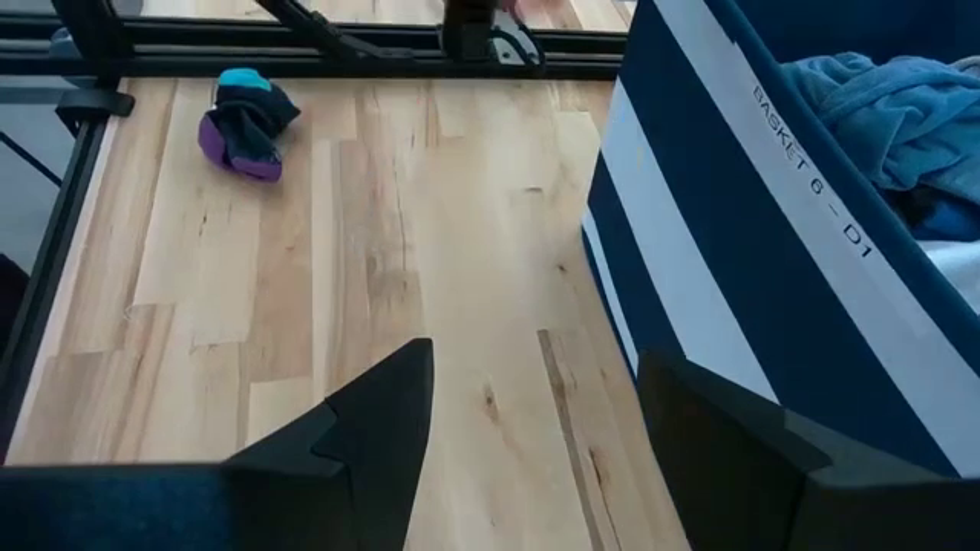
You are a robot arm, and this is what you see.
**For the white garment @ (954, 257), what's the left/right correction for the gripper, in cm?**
Probably 21.1 cm to the right.

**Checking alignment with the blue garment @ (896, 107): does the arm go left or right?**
Right, judging by the image.

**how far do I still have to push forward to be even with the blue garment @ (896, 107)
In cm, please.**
Around 16.8 cm to go.

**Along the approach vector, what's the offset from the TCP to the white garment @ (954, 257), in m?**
Still 0.128 m.

